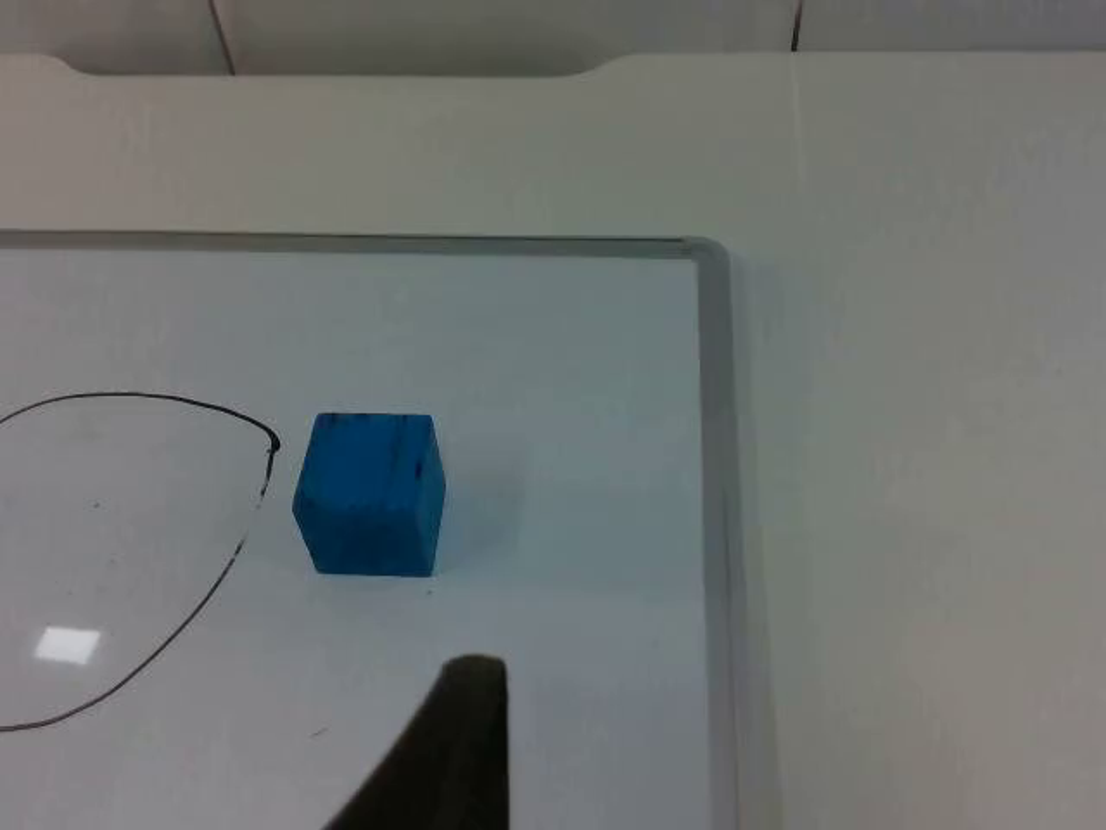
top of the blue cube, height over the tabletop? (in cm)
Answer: 5.4
